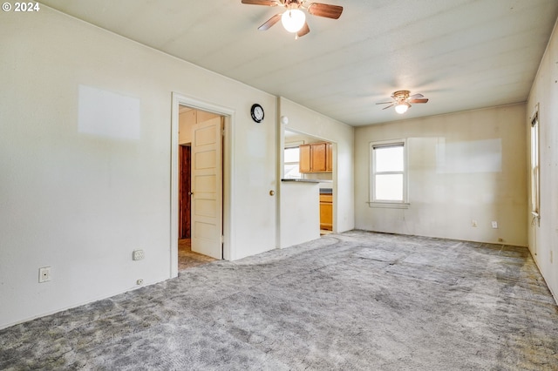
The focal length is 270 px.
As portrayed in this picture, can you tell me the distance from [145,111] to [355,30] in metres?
2.32

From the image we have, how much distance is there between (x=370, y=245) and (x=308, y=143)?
3439 mm

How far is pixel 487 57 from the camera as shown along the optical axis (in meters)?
3.19

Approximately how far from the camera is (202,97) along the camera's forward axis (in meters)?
3.54

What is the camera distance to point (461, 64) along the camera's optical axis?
11.0ft

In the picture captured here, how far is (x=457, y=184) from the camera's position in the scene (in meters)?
5.52

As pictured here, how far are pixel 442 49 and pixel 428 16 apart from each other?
0.73 m

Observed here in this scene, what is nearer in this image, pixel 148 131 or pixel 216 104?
pixel 148 131

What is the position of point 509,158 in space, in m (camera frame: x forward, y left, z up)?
(5.02, -4.21, 0.50)

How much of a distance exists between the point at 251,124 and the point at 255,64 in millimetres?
975

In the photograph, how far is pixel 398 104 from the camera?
177 inches

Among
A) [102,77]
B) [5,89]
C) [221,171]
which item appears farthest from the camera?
[221,171]

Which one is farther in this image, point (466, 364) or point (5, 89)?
point (5, 89)

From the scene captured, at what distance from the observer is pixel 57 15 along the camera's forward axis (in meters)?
2.38

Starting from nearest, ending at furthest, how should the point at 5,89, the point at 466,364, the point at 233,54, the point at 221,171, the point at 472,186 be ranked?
the point at 466,364
the point at 5,89
the point at 233,54
the point at 221,171
the point at 472,186

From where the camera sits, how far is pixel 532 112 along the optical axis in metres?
4.10

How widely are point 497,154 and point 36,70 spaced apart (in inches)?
265

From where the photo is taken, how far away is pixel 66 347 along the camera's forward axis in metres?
1.80

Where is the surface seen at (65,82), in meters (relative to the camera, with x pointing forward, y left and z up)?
(2.41, 1.87, 0.91)

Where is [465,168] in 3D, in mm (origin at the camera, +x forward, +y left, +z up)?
(5430, -3681, 336)

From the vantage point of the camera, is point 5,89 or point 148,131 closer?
point 5,89

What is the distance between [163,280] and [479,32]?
13.6ft

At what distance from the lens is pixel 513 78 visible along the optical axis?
12.5 ft
